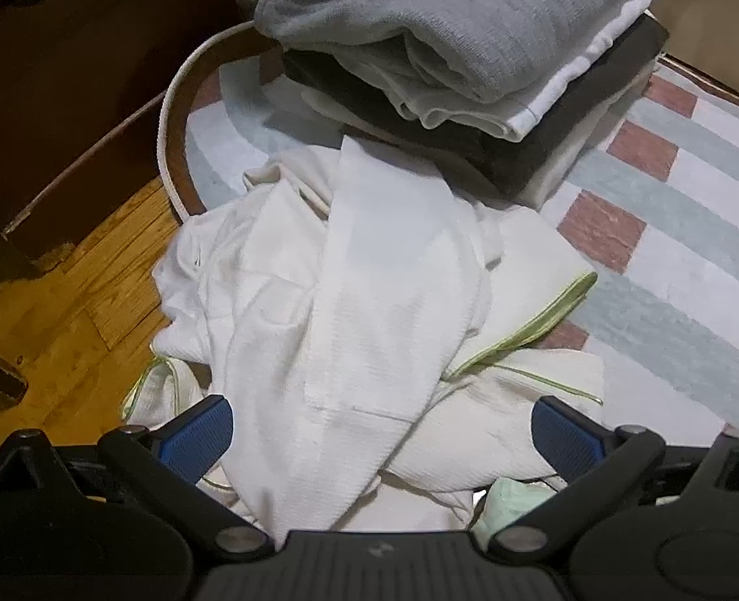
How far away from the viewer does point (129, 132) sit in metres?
0.430

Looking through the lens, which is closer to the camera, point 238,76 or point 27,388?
point 27,388

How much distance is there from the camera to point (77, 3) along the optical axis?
11.83 inches

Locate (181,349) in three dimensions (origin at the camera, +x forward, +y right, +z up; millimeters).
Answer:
(291, -121, -32)

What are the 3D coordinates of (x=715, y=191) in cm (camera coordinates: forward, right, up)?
(39.1, 35.8, 11.2)

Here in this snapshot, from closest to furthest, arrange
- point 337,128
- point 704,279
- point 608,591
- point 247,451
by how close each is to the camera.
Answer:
point 608,591, point 247,451, point 704,279, point 337,128

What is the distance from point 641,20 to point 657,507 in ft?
1.686

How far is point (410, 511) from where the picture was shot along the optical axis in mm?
292

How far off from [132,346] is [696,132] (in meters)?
0.626

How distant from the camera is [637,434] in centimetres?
8.6

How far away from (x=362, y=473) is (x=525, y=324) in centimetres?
15.3

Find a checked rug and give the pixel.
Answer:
(694, 226)

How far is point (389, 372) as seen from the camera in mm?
282

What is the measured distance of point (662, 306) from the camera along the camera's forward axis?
1.107 ft

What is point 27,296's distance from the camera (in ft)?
1.379

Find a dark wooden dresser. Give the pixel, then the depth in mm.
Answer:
[19, 33], 271 mm

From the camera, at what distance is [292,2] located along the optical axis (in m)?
0.347

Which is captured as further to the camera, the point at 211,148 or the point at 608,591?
the point at 211,148

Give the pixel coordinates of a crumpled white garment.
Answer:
(360,310)

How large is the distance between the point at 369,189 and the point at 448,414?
0.545 feet
